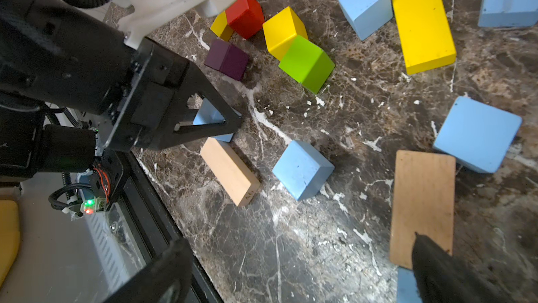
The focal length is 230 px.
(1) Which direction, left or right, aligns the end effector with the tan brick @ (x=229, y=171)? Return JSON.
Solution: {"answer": "left"}
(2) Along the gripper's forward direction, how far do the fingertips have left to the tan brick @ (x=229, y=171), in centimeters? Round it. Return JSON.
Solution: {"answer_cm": 11}
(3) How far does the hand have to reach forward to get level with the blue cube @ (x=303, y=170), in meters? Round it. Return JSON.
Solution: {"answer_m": 0.07}
